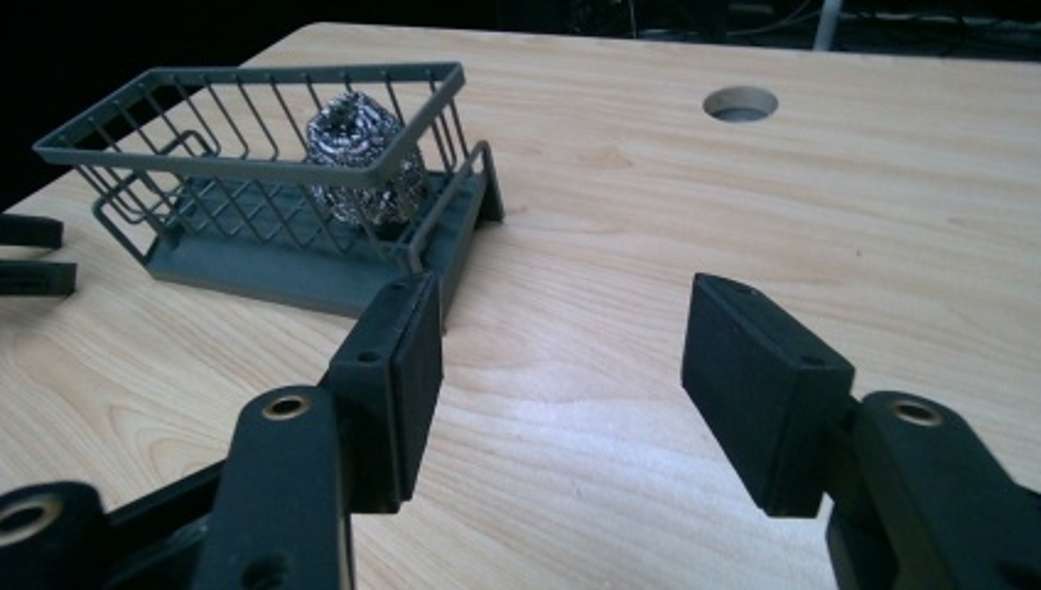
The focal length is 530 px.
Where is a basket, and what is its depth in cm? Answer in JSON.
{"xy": [182, 227], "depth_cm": 35.2}
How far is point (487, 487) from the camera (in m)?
0.222
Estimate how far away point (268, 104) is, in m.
0.519
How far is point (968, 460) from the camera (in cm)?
5.9
